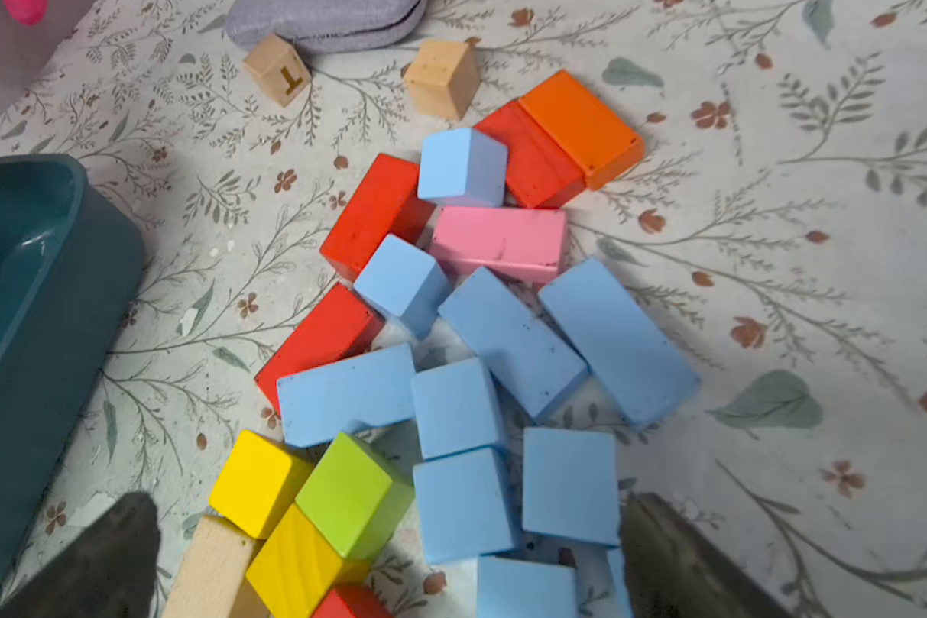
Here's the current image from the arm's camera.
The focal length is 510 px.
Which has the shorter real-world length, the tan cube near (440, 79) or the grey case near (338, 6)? tan cube
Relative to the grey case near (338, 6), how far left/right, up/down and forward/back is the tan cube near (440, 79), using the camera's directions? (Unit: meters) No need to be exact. right by 0.06, down by 0.06, back by 0.05
